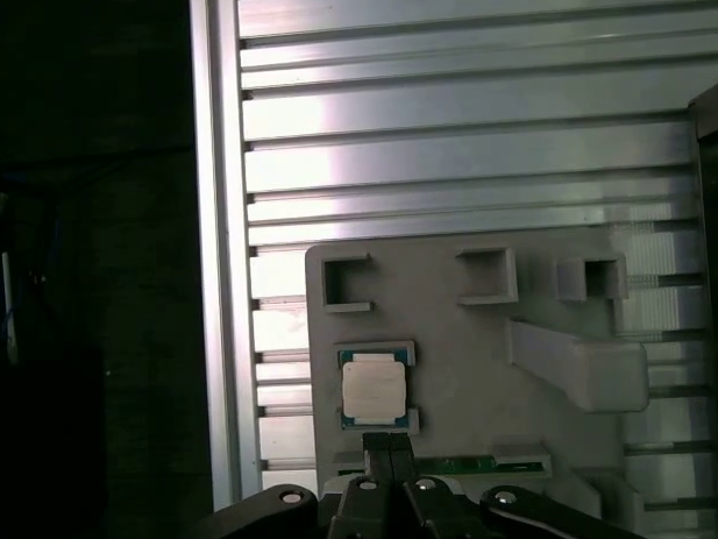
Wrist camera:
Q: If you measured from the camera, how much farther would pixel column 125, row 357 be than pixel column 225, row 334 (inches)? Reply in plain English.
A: The gap is 33.6 inches.
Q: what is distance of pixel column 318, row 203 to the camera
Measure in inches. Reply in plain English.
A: Pixel column 318, row 203 sits about 13.6 inches away.
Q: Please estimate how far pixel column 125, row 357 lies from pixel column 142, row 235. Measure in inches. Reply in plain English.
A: It comes to 12.7 inches.
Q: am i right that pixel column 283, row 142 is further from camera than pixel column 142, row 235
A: No
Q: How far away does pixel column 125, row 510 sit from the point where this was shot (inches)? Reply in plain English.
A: Roughly 46.9 inches from the viewpoint.
